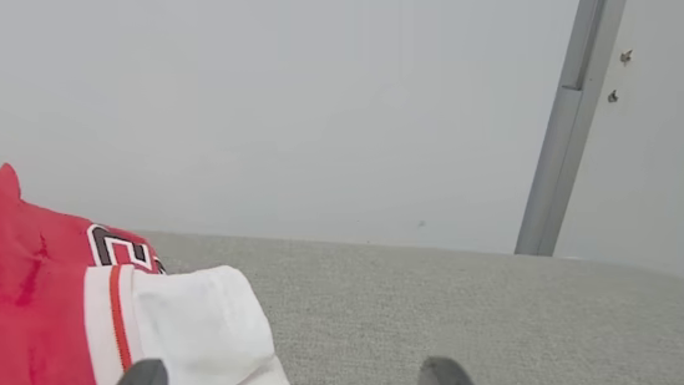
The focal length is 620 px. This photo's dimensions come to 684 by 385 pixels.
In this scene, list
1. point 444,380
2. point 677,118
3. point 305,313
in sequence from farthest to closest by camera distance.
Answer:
1. point 677,118
2. point 305,313
3. point 444,380

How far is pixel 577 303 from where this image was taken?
1.348ft

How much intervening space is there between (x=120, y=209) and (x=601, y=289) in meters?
0.438

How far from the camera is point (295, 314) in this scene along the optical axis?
1.132 feet

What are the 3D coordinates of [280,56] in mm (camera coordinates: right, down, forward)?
(-57, -122, 572)

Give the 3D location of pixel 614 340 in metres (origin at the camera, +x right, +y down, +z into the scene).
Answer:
(0.160, 0.088, 0.371)

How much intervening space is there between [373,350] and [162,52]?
14.27 inches

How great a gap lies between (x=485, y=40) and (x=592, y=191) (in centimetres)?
23.1

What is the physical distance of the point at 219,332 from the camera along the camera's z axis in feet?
0.812

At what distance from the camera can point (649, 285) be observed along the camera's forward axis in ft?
1.487

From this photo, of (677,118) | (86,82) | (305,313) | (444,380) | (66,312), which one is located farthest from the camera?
(677,118)

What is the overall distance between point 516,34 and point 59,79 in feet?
1.367

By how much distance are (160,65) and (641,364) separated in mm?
447

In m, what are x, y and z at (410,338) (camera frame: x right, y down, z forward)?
(0.038, 0.081, 0.337)

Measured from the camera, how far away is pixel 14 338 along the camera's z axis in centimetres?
20.5

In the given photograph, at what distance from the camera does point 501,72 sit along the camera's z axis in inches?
23.61

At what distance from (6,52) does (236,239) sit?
0.975ft

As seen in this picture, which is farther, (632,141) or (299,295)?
(632,141)

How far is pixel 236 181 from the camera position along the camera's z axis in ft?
1.997

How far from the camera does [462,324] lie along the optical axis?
36.2cm

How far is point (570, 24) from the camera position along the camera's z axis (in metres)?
0.591

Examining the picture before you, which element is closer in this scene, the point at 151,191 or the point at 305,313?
the point at 305,313

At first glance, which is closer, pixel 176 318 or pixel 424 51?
pixel 176 318
